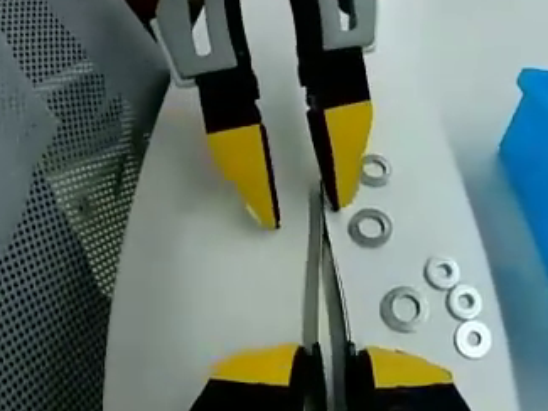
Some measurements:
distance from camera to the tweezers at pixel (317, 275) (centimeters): 14.3
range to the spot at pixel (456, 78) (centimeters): 21.3
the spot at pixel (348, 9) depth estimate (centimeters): 12.2
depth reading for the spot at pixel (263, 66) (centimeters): 22.9
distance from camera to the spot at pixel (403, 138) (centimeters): 18.2
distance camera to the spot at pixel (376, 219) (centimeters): 15.5
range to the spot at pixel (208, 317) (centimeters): 13.6
